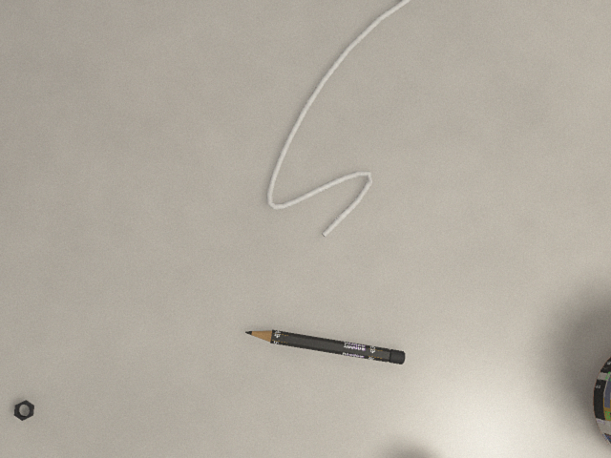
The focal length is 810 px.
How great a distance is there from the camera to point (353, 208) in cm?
48.0

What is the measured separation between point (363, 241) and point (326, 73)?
103 mm

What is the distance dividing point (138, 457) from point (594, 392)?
0.264 m

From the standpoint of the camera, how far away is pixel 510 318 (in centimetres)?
48.2

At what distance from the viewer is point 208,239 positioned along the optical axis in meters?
0.473

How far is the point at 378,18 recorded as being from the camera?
493mm

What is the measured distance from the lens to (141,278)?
46.7 centimetres

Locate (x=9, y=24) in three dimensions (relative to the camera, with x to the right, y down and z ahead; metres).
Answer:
(-0.176, -0.122, 0.478)

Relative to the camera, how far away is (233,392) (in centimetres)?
46.4

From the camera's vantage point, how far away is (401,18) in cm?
49.8

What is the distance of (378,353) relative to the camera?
46.6 cm

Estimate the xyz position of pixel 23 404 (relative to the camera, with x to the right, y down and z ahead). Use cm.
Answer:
(-15.7, 9.8, 44.9)

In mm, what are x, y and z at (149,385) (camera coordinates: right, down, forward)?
(-89, 89, 461)

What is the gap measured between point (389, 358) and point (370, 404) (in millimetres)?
29

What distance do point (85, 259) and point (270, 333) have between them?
115 millimetres

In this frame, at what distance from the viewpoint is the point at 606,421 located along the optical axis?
1.511ft
